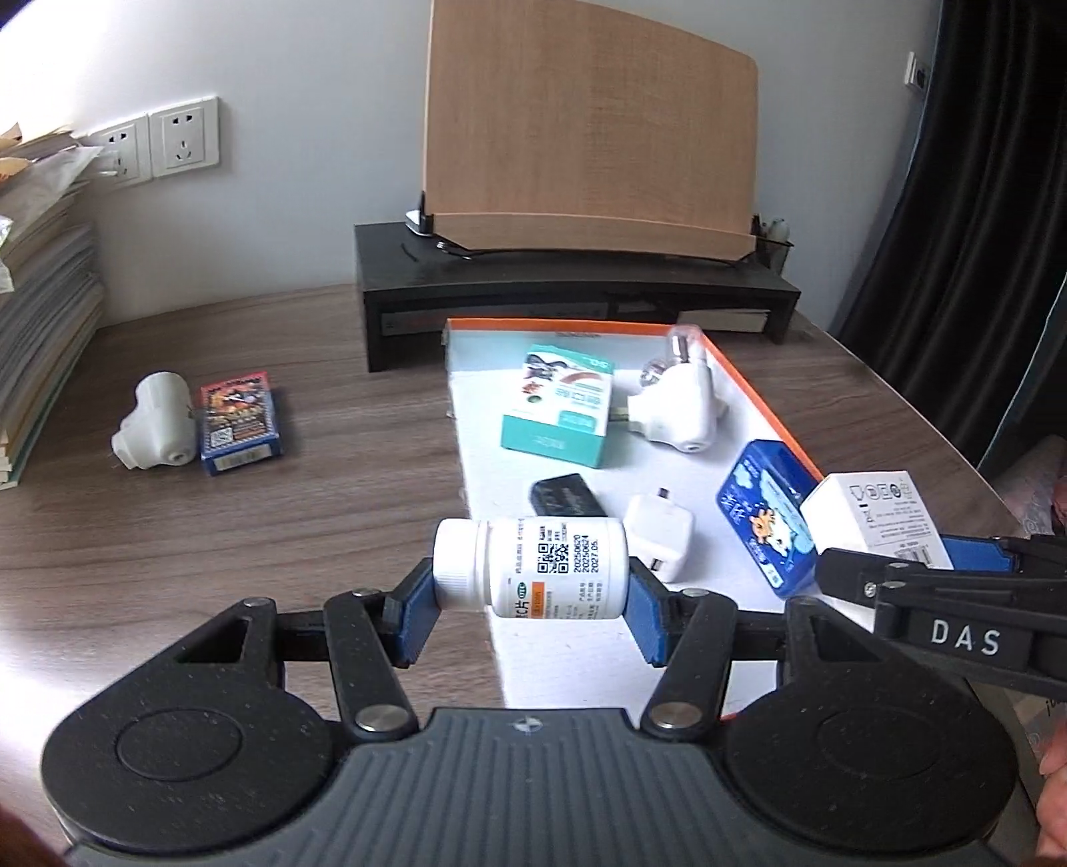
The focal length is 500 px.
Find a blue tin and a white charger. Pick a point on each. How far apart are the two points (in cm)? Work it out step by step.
Blue tin: pixel (767, 523), depth ≈ 27.9 cm
White charger: pixel (658, 537), depth ≈ 26.6 cm
Difference across the image ≈ 7.5 cm
Depth difference = 27.9 − 26.6 = 1.3 cm
Straight-line distance = √(difference across the image² + depth difference²) = √(7.5² + 1.3²) = 7.6 cm
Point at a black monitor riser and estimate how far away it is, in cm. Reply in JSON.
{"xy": [574, 287], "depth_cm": 41.6}
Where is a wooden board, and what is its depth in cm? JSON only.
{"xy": [587, 127], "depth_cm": 40.5}
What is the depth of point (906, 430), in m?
0.46
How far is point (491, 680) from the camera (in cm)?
22.3
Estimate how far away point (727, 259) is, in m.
0.51
